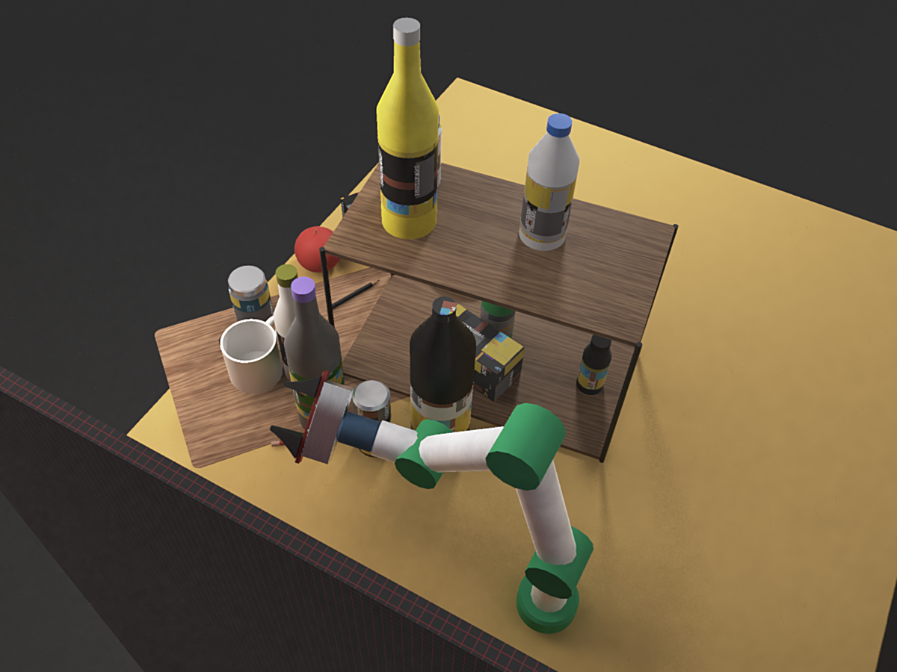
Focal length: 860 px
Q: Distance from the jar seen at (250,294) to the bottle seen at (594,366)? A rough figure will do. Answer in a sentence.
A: It comes to 2 feet.
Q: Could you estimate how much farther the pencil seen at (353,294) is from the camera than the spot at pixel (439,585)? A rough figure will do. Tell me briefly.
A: by 1 foot
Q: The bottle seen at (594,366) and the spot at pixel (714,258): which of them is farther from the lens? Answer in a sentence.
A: The spot at pixel (714,258) is further away.
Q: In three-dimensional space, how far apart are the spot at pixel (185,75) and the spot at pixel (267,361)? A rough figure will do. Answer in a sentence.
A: I'd say 7 feet.
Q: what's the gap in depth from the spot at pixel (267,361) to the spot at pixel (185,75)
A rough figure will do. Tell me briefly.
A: 6 feet behind.
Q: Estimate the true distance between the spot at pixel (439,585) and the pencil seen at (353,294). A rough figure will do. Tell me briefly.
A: Straight line: 2 feet.
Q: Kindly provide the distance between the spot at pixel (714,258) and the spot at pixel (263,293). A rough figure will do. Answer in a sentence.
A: I get 3 feet.
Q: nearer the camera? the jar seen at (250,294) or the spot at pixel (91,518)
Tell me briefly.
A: Closer: the spot at pixel (91,518)
